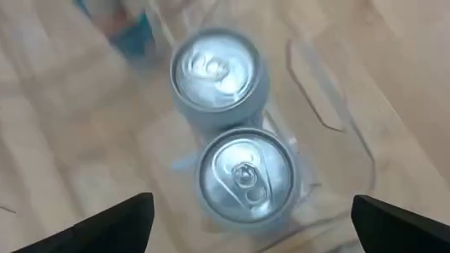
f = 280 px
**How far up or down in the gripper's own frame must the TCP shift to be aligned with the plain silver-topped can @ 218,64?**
Up by 4.8 centimetres

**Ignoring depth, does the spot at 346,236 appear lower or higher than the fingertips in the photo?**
Lower

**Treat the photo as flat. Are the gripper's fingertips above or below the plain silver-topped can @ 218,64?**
Below

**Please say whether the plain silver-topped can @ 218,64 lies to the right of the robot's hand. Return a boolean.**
False

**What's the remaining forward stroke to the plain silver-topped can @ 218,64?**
7.5 centimetres

